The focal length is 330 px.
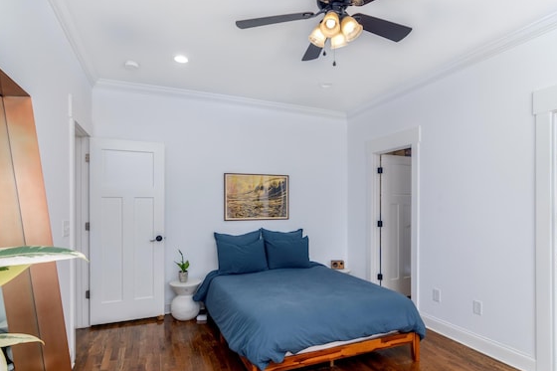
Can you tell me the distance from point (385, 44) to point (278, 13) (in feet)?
3.28

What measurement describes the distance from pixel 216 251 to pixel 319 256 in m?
1.48

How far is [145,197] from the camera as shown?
3672mm

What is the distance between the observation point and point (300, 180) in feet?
15.1

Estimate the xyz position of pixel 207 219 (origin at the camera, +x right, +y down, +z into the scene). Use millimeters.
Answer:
(-865, 414, 4047)

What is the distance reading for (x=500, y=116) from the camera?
281 cm

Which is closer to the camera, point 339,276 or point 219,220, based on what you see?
point 339,276

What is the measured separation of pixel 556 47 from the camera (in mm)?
2451

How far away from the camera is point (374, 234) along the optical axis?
4.32 meters

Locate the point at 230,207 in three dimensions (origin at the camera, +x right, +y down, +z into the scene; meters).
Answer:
(-0.60, 0.28, 4.15)

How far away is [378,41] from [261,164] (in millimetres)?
2130

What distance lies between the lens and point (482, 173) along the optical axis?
293 centimetres

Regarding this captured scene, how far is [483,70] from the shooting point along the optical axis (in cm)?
295

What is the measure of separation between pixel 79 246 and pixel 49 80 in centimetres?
184

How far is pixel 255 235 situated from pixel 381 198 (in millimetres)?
1706

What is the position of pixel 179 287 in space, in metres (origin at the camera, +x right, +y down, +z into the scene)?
(-1.07, 1.10, 3.56)

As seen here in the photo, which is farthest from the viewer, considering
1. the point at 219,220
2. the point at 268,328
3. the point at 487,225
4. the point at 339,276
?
the point at 219,220

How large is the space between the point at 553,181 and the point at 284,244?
2.53m

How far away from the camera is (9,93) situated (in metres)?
1.53

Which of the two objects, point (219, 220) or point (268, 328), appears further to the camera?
point (219, 220)

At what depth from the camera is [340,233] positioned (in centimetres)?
480

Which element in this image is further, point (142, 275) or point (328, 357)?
point (142, 275)

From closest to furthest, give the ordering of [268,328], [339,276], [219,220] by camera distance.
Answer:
1. [268,328]
2. [339,276]
3. [219,220]
